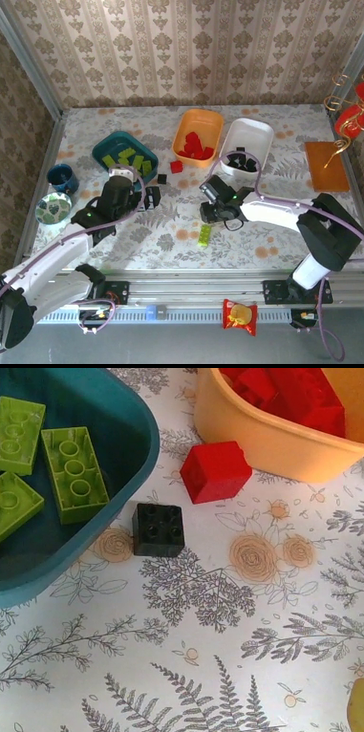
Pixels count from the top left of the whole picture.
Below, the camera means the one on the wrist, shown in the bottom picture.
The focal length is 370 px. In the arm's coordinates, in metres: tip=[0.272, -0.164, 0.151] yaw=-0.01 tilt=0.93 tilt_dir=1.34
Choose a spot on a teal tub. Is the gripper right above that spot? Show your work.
Teal tub: pixel (133, 426)
Where the gripper would land: (96, 726)
Offset right in the picture ≈ 0.006 m
Offset up in the picture ≈ 0.173 m
Picture right, in the arm's axes = (cos(yaw), sin(yaw)) = (cos(-0.01), sin(-0.01)) = (1.000, -0.010)
Picture up, in the arm's axes = (-sin(yaw), cos(yaw)) = (0.010, 1.000)
Move = offset right · picture right + offset up · picture up = 0.006 · (1.000, -0.010) + 0.173 · (0.010, 1.000) = (0.008, 0.173) m
New position = tip + move = (0.272, -0.164) + (0.008, 0.173) = (0.280, 0.009) m
Length of the move = √(0.008² + 0.173²) = 0.173 m
Lined up (within 0.02 m)? 0.173 ≥ 0.02, so no
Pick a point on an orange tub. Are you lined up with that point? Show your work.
Orange tub: pixel (295, 448)
Where the gripper would land: (96, 726)
Offset right in the picture ≈ 0.131 m
Offset up in the picture ≈ 0.188 m
Picture right, in the arm's axes = (cos(yaw), sin(yaw)) = (cos(-0.01), sin(-0.01)) = (1.000, -0.010)
Picture up, in the arm's axes = (-sin(yaw), cos(yaw)) = (0.010, 1.000)
Move = offset right · picture right + offset up · picture up = 0.131 · (1.000, -0.010) + 0.188 · (0.010, 1.000) = (0.133, 0.187) m
New position = tip + move = (0.272, -0.164) + (0.133, 0.187) = (0.405, 0.023) m
Length of the move = √(0.133² + 0.187²) = 0.229 m
Lined up (within 0.02 m)? 0.229 ≥ 0.02, so no
